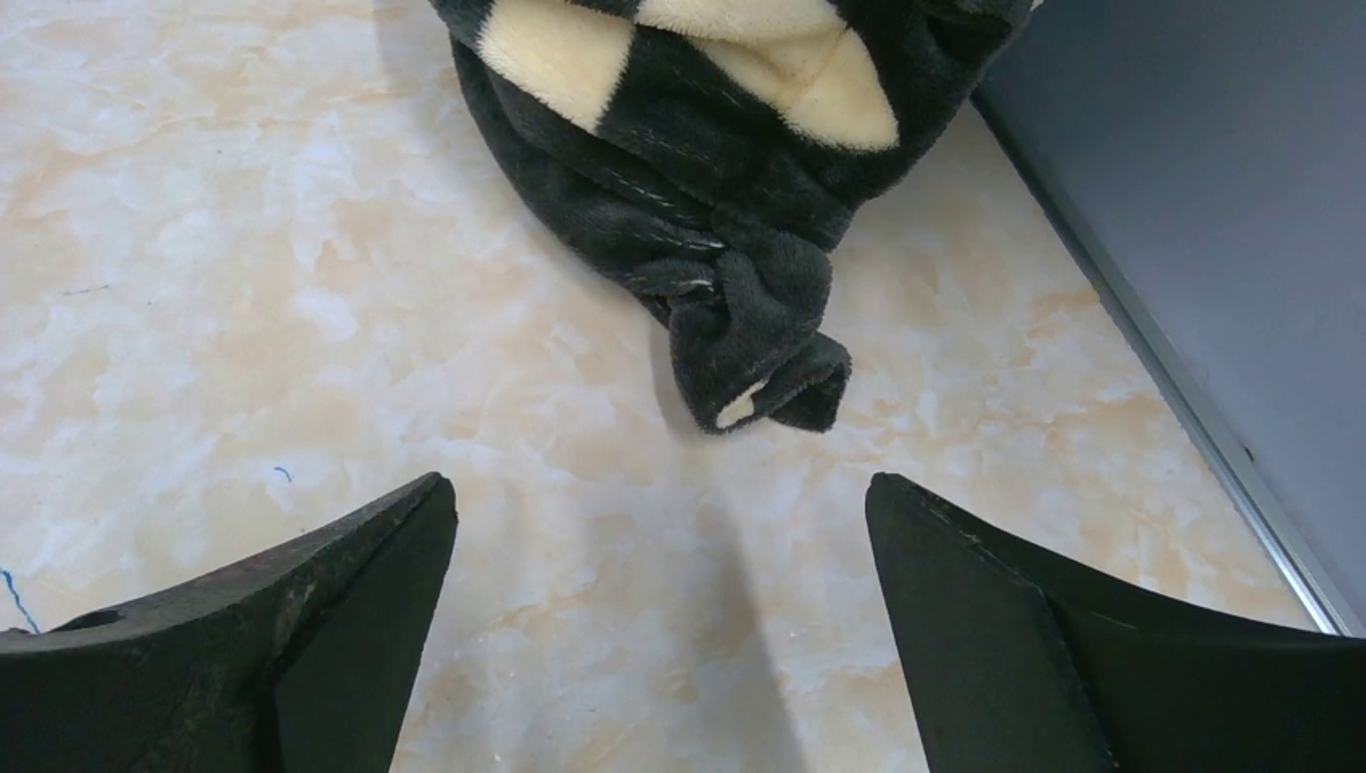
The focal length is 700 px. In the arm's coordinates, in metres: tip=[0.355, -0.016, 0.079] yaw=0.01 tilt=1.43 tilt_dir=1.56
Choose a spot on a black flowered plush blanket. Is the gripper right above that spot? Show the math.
Black flowered plush blanket: at (699, 124)
Spot straight below the gripper: (639, 578)
Gap right in the picture: about 0.007 m
Gap up in the picture: about 0.105 m
Picture right, in the arm's axes = (cos(yaw), sin(yaw)) = (cos(0.01), sin(0.01)) = (1.000, 0.010)
Picture up, in the arm's axes = (-sin(yaw), cos(yaw)) = (-0.010, 1.000)
Move = gap right * picture right + gap up * picture up = 0.007 * (1.000, 0.010) + 0.105 * (-0.010, 1.000) = (0.006, 0.105) m
Goal = tip + move = (0.355, -0.016) + (0.006, 0.105) = (0.361, 0.089) m
Distance to move = sqrt(0.006^2 + 0.105^2) = 0.105 m
Lined up (within 0.02 m)? 0.105 >= 0.02, so no
